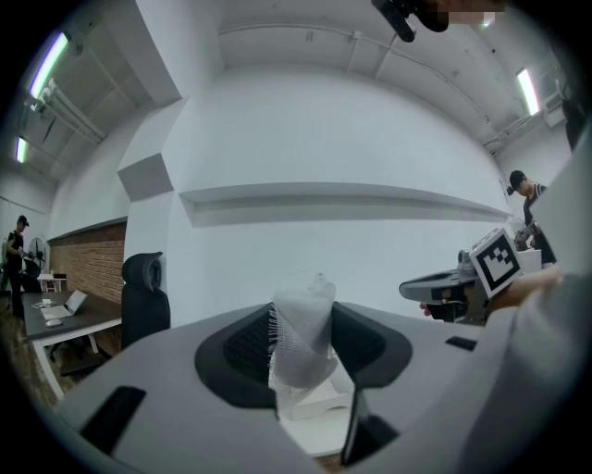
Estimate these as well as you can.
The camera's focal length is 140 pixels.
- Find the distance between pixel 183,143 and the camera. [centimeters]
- About 55.8cm
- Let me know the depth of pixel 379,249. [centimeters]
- About 77.7cm
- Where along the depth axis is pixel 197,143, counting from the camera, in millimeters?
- About 633mm
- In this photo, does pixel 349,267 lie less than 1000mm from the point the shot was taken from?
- Yes
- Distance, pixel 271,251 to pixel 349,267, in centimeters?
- About 43.6cm
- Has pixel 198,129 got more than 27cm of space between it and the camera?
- Yes
